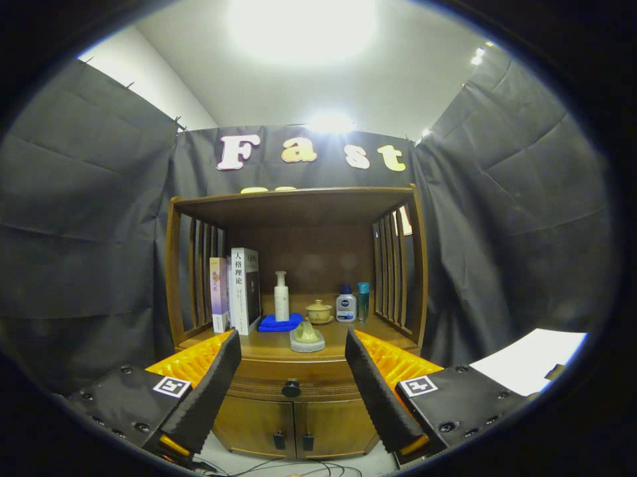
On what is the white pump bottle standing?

A blue cloth

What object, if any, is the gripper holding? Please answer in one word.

Nothing

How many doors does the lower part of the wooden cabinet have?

Two doors

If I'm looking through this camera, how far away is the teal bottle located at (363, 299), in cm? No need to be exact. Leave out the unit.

63

